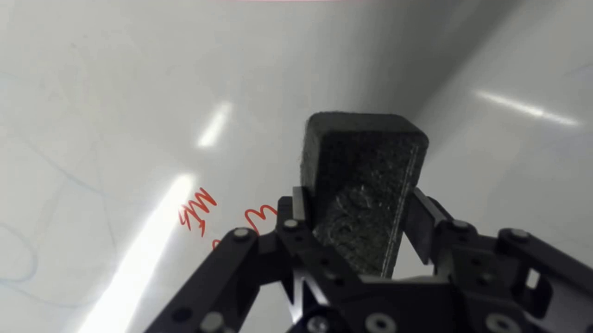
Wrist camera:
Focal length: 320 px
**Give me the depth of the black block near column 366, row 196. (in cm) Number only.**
14.1

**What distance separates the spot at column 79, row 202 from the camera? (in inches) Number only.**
9.6

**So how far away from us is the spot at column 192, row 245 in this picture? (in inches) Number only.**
10.6

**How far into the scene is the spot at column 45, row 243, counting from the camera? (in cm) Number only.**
26.3

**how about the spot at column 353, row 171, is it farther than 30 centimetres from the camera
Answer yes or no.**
no

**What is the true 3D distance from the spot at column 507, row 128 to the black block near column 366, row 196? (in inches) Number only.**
4.7

